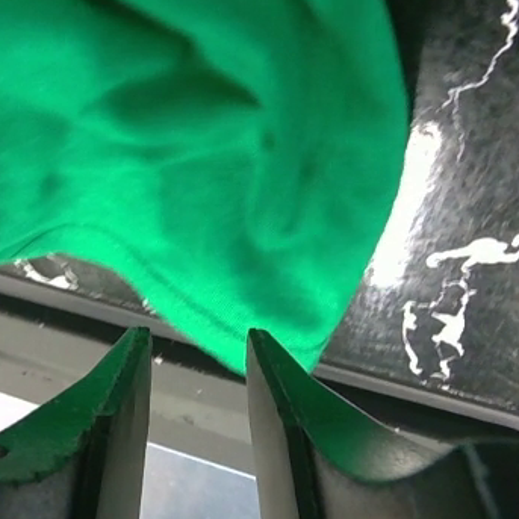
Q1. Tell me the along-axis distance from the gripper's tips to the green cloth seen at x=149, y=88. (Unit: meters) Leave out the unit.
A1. 0.022

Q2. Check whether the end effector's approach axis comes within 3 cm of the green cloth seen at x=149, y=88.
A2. no

